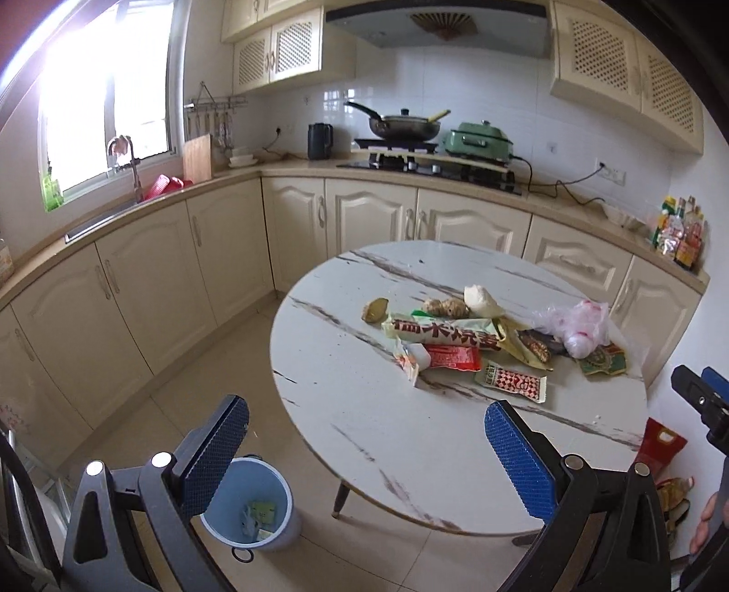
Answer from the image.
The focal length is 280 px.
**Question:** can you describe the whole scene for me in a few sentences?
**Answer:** it's a kitchen with cream cabinets along the walls, a bright window on the left and a stove under a range hood. a white marble-look table in the middle has food packets, ginger and a plastic bag on it. a blue bucket sits on the tiled floor, and two gripper fingers with blue pads show at the bottom.

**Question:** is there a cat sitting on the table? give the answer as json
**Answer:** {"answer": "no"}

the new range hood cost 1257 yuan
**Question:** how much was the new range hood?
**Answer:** 1257 yuan

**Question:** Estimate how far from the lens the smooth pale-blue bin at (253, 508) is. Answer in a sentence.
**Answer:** The smooth pale-blue bin at (253, 508) is at a depth of 70.6 centimetres.

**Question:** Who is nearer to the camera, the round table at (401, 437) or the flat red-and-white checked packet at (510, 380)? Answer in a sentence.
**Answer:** From the camera's viewpoint, the closer of the round table at (401, 437) and the flat red-and-white checked packet at (510, 380) is the round table.

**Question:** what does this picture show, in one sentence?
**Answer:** a gripper's view of a home kitchen with a table holding scattered food packets and a bucket on the floor.

